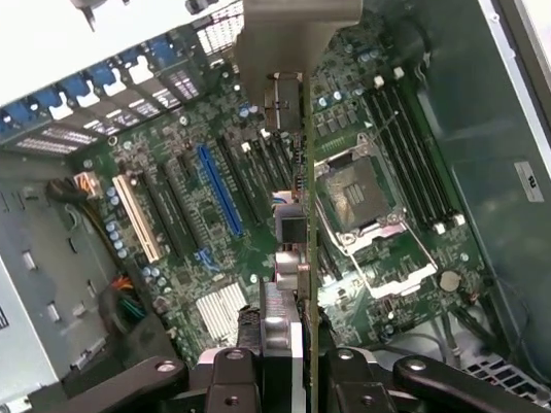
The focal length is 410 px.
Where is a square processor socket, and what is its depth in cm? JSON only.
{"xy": [359, 202], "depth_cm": 38.7}
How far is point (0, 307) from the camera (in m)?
0.244
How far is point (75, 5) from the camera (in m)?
0.397
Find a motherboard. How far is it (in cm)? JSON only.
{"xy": [193, 181], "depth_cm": 38.7}
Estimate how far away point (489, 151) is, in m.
0.306
